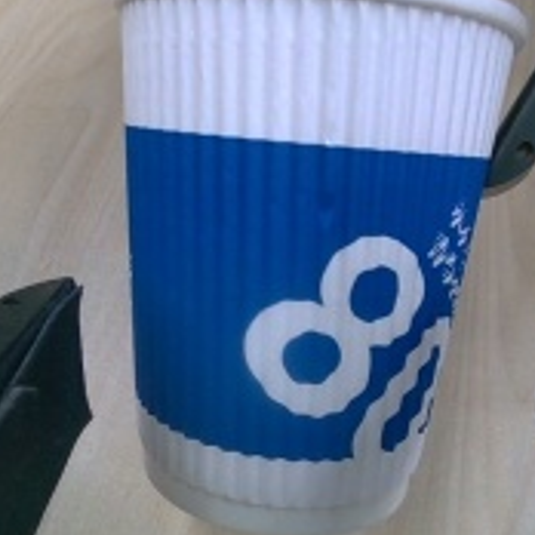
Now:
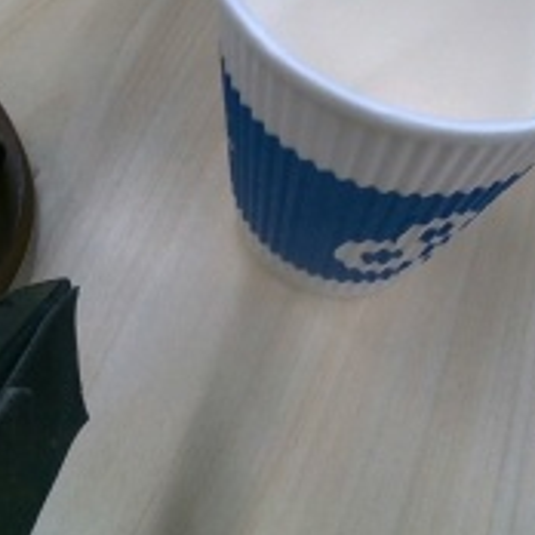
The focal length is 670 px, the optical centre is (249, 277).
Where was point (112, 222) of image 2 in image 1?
hidden
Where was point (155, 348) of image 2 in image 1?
out of view
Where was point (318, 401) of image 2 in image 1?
out of view
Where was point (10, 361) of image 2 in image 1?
on the gripper
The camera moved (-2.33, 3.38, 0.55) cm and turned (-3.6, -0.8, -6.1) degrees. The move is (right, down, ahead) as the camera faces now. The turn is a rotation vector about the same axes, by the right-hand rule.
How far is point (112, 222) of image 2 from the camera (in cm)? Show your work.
Match in image 1: hidden, so can't triangulate
Estimated depth ≈ 18.6 cm
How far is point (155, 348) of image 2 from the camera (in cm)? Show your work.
Match in image 1: out of view, so can't triangulate
Estimated depth ≈ 17.3 cm
